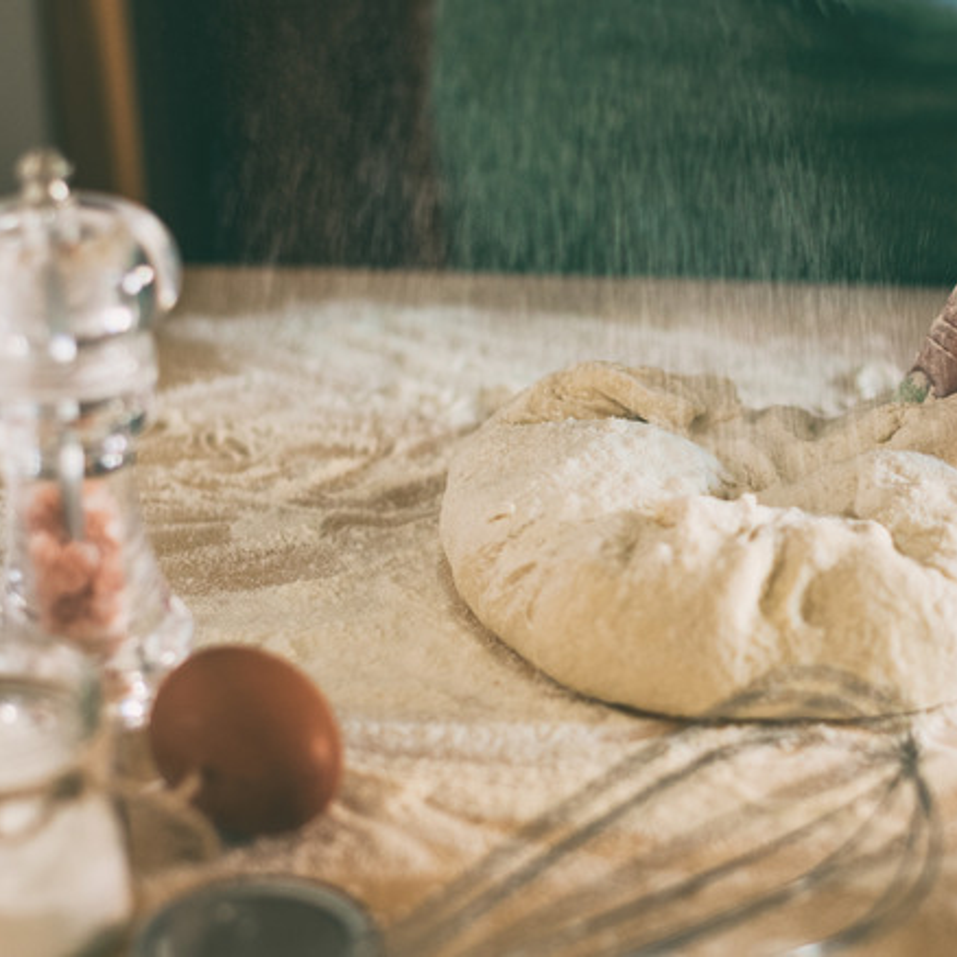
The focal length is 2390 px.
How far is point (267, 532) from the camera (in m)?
0.799
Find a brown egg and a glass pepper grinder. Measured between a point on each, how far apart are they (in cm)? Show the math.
Brown egg: pixel (247, 739), depth ≈ 60.9 cm
Glass pepper grinder: pixel (68, 409), depth ≈ 62.9 cm
Gap across the image ≈ 9.9 cm
Depth gap = 62.9 - 60.9 = 2.0 cm
Straight-line distance = sqrt(gap across the image^2 + depth gap^2) = sqrt(9.9^2 + 2.0^2) = 10.1 cm
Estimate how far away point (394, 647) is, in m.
0.723
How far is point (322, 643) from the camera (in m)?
0.723
